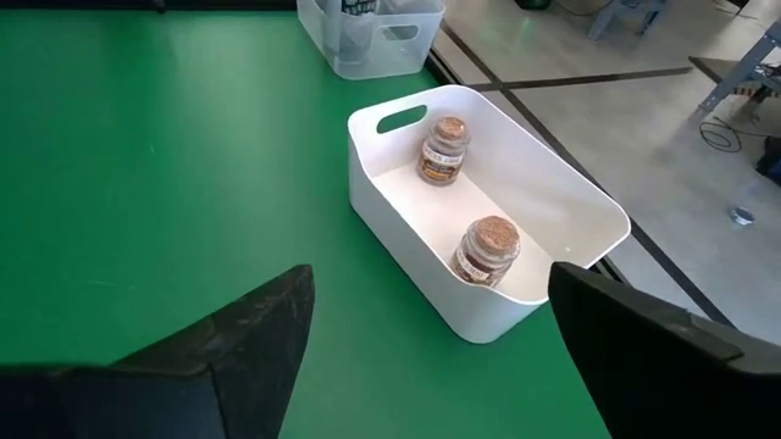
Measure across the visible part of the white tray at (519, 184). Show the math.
True span ~ 15.2 cm
Edge pixels: (392, 255), (535, 139)
Apparent span = sqrt((535 - 392)**2 + (255 - 139)**2) = 184 px
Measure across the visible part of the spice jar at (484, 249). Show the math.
True span ~ 3.7 cm
Edge pixels: (464, 237), (510, 265)
Apparent span = sqrt((510 - 464)**2 + (265 - 237)**2) = 54 px
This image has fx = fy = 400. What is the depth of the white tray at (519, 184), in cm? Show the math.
Distance = focal length * true span / apparent span = 400 * 15.2 / 184 = 33.0 cm
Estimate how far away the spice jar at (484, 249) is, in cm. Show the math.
Distance = focal length * true span / apparent span = 400 * 3.7 / 54 = 27.4 cm
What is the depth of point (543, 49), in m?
2.722
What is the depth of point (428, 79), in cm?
51.5
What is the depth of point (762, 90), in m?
2.728
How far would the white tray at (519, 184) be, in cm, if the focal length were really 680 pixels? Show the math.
Distance = focal length * true span / apparent span = 680 * 15.2 / 184 = 56.2 cm
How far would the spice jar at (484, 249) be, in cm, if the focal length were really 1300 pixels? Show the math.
Distance = focal length * true span / apparent span = 1300 * 3.7 / 54 = 89.1 cm
